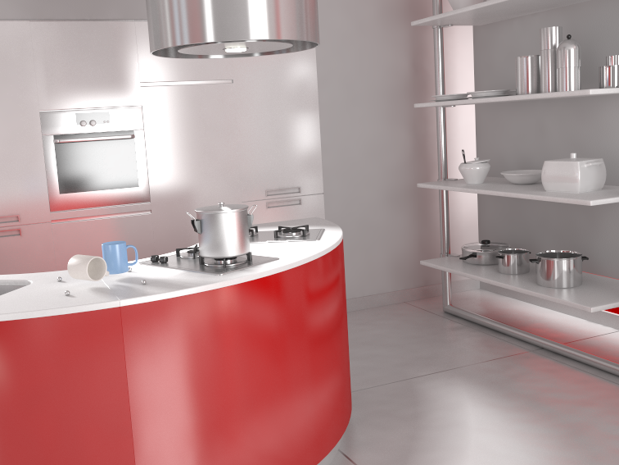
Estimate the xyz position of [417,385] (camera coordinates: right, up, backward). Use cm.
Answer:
(55, -78, -373)

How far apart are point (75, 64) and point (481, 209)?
2.83 metres

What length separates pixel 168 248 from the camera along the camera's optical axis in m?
4.62

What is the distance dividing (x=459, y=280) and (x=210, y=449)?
11.7 feet

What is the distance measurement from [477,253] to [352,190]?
1038 mm

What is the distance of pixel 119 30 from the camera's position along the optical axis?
4343 millimetres

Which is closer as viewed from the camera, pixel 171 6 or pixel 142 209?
pixel 171 6

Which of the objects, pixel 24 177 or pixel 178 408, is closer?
pixel 178 408

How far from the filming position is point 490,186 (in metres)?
4.25

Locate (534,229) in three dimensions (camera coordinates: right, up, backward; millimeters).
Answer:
(1419, 21, -4598)

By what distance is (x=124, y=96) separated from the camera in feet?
14.4

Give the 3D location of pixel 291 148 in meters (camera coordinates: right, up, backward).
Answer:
(-0.12, 0.57, -4.89)

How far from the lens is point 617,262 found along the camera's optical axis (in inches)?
158

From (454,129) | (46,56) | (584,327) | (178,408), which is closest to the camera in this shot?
(178,408)

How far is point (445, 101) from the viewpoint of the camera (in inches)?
170

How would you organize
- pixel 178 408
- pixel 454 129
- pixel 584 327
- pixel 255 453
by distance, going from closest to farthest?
pixel 178 408 < pixel 255 453 < pixel 584 327 < pixel 454 129

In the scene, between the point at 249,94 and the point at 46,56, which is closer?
the point at 46,56

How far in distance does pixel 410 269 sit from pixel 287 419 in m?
2.97

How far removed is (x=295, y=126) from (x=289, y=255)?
2.34m

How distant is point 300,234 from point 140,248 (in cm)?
180

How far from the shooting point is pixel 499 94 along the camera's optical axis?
409 centimetres

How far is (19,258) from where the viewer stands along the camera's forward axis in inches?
168

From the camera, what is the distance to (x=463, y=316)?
4.82m
